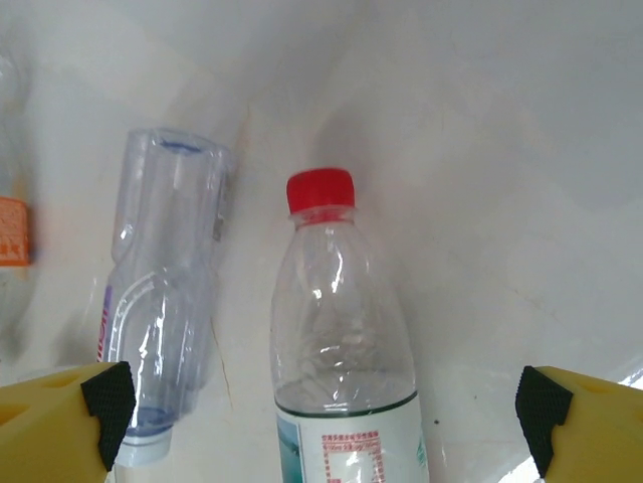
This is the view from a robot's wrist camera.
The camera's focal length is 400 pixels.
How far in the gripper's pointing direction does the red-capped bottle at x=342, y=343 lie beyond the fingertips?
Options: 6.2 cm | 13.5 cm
6.2 cm

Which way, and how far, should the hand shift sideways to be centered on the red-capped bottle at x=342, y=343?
0.8 cm right

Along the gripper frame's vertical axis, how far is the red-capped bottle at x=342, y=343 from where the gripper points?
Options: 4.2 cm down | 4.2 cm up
4.2 cm down

